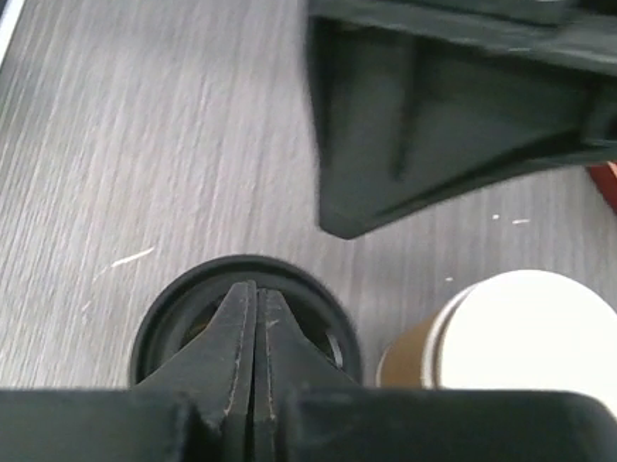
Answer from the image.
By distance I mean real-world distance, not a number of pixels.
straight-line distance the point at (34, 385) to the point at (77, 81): 0.176 metres
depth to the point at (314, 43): 0.125 metres
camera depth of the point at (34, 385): 0.269 metres
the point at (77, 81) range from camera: 0.322 metres
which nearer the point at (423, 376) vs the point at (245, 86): The point at (423, 376)
